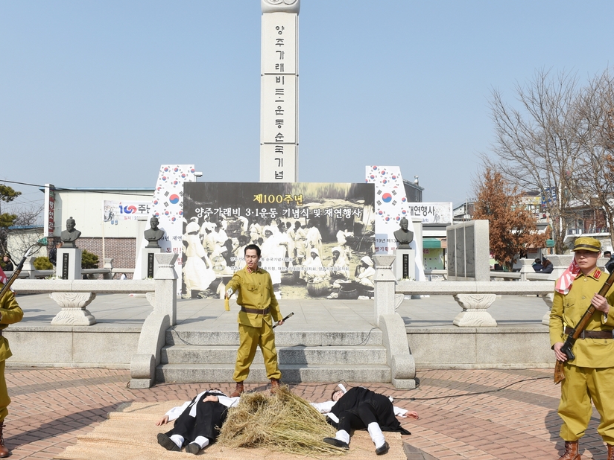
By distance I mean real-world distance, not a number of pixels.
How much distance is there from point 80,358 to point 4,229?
3021 cm

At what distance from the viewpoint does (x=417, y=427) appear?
628 centimetres

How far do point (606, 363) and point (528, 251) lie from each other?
45506 mm

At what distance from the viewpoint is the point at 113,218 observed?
38.3 m

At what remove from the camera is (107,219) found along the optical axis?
37471mm

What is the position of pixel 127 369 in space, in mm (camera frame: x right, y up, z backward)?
(-2939, -2290, -9102)

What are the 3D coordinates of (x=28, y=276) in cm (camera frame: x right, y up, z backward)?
(-916, -153, -1814)

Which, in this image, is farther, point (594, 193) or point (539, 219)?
point (539, 219)

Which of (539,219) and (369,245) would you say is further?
(539,219)

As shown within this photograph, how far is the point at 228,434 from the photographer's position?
544 centimetres

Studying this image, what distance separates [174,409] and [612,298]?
4301mm

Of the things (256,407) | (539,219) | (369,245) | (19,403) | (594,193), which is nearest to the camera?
(256,407)

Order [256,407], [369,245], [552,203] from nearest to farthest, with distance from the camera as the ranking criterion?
[256,407] < [369,245] < [552,203]

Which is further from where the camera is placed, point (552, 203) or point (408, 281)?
point (552, 203)

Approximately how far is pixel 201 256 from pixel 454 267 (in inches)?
346

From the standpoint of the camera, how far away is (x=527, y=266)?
1878 cm

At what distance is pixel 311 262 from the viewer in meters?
16.0

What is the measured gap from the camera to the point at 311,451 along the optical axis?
5213mm

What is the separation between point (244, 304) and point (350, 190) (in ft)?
31.7

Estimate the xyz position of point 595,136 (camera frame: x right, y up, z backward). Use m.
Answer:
(10.49, 3.40, -20.58)

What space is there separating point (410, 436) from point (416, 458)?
0.71 m

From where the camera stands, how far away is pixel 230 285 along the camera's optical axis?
7167 millimetres

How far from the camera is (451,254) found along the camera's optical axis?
776 inches
